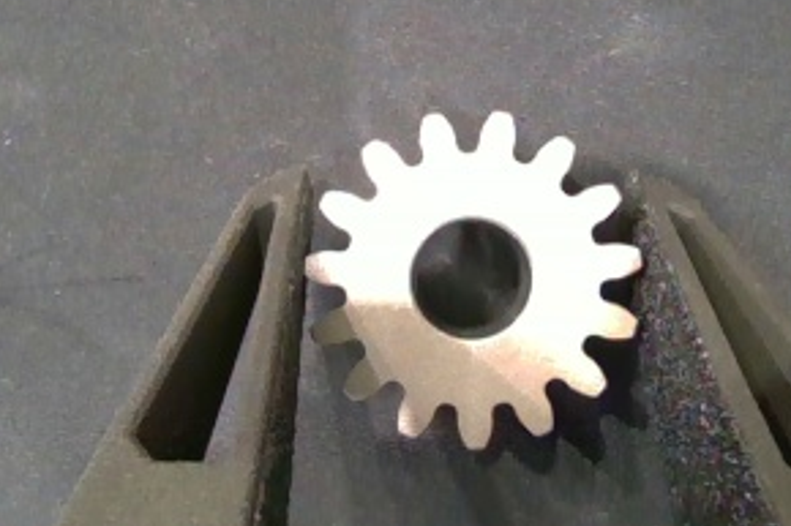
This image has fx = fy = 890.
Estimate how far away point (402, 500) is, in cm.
13.5
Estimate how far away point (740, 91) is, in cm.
13.5
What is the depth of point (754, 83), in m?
0.135
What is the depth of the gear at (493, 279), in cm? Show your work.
True size ≈ 3.7 cm
Edge pixels: (340, 286), (631, 274)
Apparent size = √((631 − 340)² + (286 − 274)²) = 291 px
Depth = focal length × true size / apparent size = 890 × 3.7 / 291 = 11.3 cm
